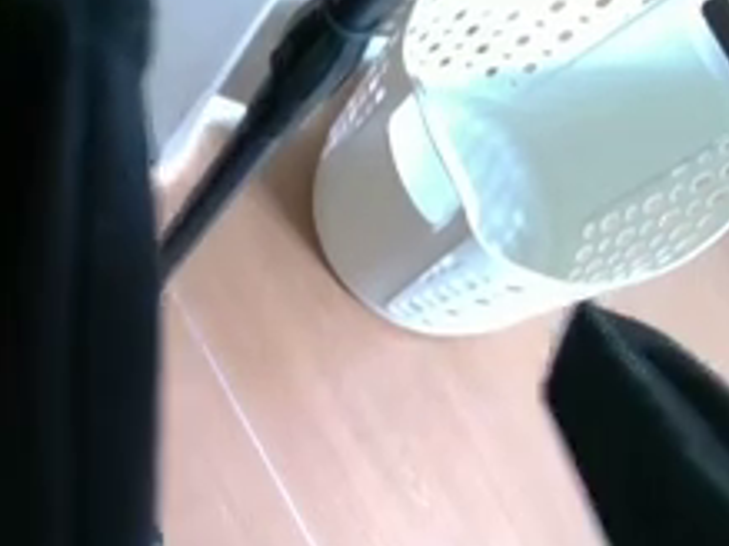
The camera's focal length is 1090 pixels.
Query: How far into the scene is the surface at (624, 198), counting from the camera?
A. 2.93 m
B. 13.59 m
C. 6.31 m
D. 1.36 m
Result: D
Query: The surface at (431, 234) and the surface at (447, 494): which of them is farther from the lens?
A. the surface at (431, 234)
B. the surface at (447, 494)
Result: B
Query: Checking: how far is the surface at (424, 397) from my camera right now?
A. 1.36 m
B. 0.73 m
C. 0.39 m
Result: A
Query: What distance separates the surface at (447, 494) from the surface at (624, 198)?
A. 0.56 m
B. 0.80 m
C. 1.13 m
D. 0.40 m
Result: D
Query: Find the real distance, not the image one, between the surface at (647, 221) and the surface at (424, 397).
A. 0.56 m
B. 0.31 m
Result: B
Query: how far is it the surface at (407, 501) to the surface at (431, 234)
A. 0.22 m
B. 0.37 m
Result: B
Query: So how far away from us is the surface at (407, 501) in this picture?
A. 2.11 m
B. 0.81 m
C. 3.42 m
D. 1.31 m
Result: D
